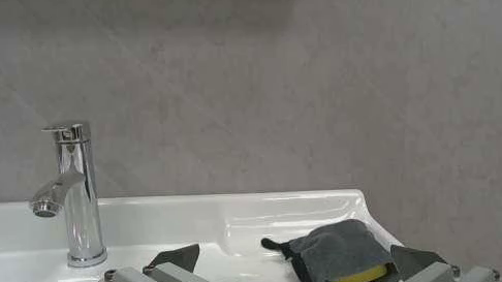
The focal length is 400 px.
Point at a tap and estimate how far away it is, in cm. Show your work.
Position in the image: (87, 235)
Endpoints: (53, 124), (72, 265)
Size in the image = sqrt((72 - 53)**2 + (265 - 124)**2) = 142 px
Physical size ~ 18.7 cm
Distance from the camera = focal length * physical size / size in the image = 400 * 18.7 / 142 = 52.7 cm
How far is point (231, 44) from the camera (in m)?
0.588
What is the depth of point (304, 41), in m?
0.603
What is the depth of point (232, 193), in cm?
62.5
